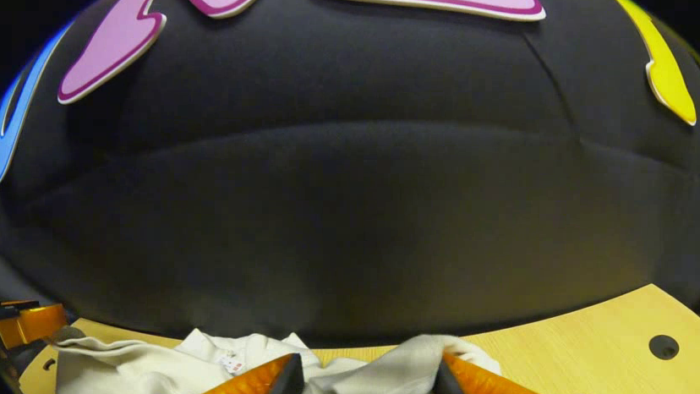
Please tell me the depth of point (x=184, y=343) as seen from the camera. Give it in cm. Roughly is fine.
24 cm
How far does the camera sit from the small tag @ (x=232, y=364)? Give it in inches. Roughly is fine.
9 in
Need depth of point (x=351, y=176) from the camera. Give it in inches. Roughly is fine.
6 in
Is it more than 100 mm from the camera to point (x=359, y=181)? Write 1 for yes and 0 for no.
1
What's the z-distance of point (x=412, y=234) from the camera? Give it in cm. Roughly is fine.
18 cm
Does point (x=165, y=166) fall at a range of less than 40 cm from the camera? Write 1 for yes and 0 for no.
1
